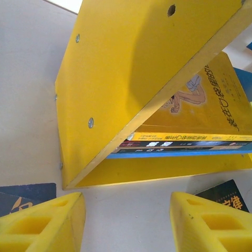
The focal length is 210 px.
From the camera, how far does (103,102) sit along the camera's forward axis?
0.193 m

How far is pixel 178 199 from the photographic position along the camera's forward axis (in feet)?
0.266

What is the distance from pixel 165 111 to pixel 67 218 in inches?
6.10

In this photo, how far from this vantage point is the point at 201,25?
9.9cm

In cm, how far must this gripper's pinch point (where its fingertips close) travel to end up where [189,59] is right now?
7.7

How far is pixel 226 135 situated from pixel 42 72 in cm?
32.8

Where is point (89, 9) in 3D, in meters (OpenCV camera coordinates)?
(-0.042, -0.135, 0.236)

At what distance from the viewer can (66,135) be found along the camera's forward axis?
0.297 metres

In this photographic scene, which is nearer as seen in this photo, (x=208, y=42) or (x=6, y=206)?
(x=208, y=42)

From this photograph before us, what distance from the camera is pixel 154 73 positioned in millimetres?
129

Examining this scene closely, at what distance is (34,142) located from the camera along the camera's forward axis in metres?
0.314

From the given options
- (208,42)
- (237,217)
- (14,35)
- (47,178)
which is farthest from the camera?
(14,35)

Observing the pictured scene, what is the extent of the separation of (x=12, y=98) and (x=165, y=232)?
1.103 ft

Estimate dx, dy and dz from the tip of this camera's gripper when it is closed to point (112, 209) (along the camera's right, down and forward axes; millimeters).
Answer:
(-22, 95, 227)

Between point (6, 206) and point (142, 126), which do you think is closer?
point (142, 126)

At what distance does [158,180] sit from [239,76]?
262mm

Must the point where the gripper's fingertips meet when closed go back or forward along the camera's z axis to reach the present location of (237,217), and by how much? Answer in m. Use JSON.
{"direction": "back", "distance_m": 0.027}

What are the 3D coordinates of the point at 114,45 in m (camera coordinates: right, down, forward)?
(-0.010, -0.069, 0.176)

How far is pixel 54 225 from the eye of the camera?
0.210 feet

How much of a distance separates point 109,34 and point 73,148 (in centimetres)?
14.6

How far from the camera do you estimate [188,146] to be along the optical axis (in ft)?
0.774

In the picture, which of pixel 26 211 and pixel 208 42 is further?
pixel 208 42

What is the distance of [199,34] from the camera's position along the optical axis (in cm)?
10.0

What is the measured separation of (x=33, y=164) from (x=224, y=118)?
266 mm

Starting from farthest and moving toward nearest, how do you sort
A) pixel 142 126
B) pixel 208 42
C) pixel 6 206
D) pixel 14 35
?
1. pixel 14 35
2. pixel 6 206
3. pixel 142 126
4. pixel 208 42

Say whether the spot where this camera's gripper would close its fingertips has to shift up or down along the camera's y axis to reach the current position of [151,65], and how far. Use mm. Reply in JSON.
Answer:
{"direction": "up", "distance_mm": 74}

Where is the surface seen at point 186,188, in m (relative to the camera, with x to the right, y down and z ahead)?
(0.121, 0.124, 0.413)
